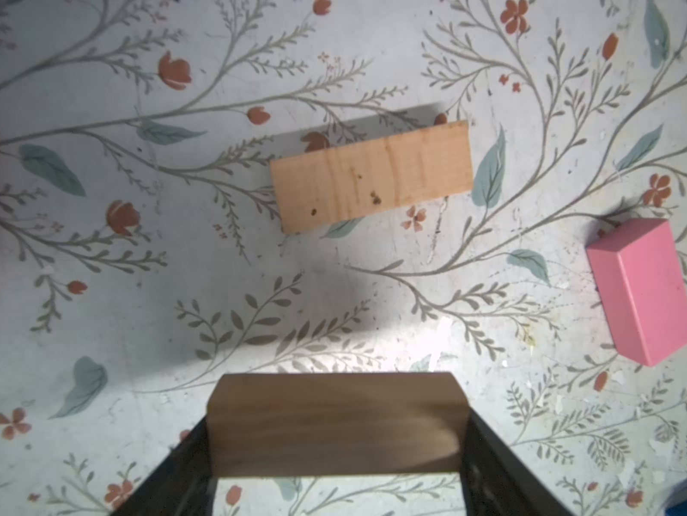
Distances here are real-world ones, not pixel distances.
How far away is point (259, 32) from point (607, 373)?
224 millimetres

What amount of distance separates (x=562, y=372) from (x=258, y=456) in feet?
0.506

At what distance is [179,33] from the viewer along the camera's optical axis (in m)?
0.102

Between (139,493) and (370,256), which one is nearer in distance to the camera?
(139,493)

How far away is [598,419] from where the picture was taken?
0.525 ft

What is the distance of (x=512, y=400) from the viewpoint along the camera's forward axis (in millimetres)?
149

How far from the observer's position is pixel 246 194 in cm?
11.4

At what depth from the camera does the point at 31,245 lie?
10.4 centimetres

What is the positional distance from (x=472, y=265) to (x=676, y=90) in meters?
0.123

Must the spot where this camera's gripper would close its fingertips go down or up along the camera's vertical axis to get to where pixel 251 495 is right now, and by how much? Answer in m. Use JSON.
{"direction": "down", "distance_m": 0.051}

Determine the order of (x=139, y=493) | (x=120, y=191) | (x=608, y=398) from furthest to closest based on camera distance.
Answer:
(x=608, y=398), (x=120, y=191), (x=139, y=493)

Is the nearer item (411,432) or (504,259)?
(411,432)

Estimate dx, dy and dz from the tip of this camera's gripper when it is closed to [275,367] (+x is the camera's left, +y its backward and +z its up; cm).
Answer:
(2.7, -3.2, 0.6)

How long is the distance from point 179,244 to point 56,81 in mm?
64

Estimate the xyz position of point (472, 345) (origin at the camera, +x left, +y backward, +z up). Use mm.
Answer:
(-62, -140, -39)

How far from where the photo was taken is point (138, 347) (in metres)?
0.115

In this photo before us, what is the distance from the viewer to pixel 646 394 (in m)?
0.163

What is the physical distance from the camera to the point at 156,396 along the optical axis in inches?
4.69

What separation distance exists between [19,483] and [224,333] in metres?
0.100

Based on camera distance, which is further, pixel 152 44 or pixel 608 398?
pixel 608 398

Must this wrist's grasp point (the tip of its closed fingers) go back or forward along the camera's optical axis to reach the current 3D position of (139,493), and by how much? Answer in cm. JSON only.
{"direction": "back", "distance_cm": 3.3}

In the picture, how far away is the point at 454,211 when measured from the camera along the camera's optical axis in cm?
12.9

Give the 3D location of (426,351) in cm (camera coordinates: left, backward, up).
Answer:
(-3.9, -13.7, -4.1)

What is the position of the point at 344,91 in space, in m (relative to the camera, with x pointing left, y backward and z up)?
(0.000, -0.114, 0.061)

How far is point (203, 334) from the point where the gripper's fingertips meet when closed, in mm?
64

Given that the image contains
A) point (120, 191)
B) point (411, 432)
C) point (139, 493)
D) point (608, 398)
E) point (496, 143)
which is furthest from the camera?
point (608, 398)

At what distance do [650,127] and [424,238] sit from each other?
0.120 meters
